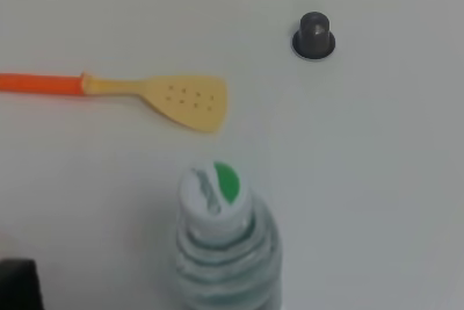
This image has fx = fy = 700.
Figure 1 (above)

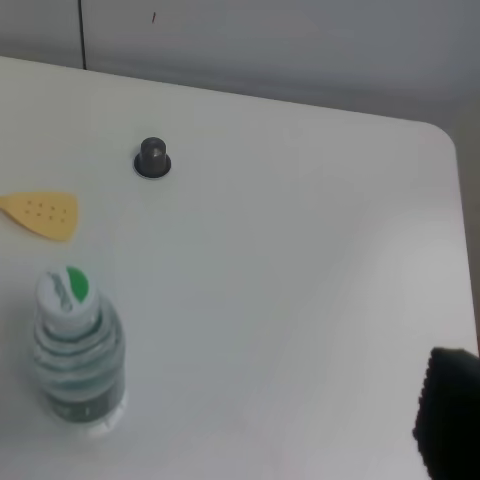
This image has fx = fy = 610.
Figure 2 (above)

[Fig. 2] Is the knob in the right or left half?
Left.
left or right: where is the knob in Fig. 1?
Right.
